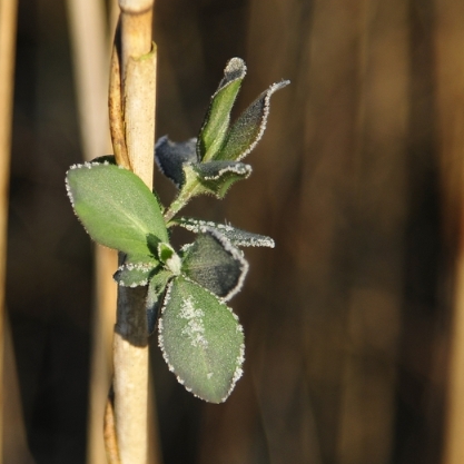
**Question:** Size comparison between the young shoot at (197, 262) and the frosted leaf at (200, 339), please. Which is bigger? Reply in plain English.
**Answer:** In real life, the young shoot.

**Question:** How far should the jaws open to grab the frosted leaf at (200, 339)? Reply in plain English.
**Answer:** It's about 1.4 cm across.

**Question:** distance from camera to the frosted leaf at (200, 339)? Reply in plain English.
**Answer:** About 20.7 cm from the camera.

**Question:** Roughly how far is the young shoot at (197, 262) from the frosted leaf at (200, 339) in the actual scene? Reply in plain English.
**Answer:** Roughly 1.4 cm.

